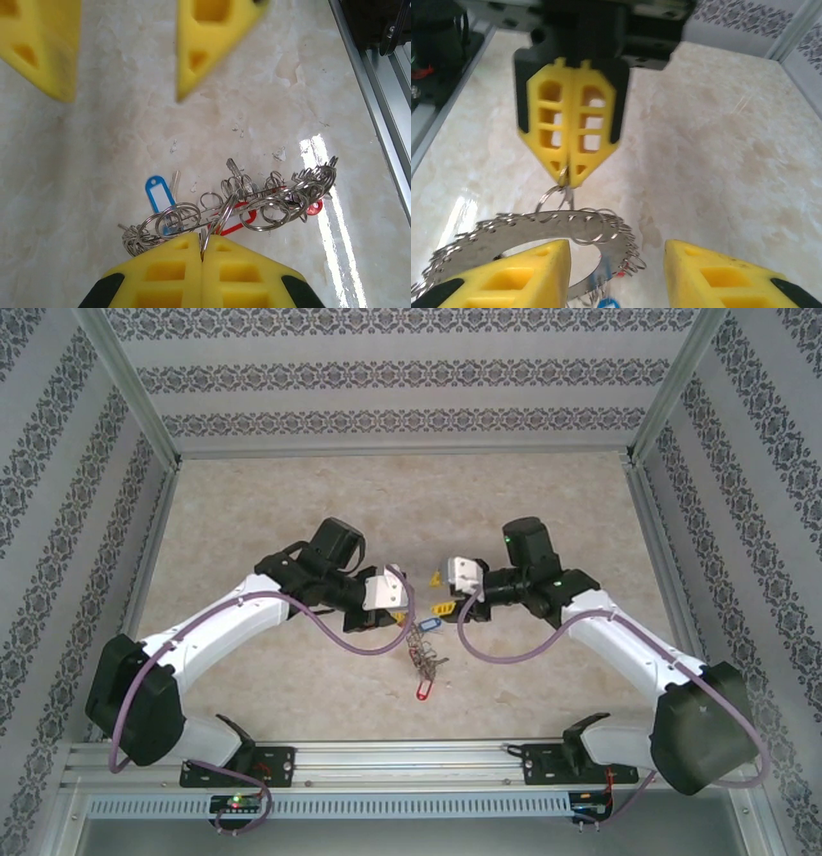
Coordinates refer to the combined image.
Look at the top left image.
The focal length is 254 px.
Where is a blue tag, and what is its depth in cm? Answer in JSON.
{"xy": [158, 192], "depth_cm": 26.5}
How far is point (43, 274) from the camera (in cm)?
24.9
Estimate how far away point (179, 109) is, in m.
0.298
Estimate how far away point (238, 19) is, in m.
0.070
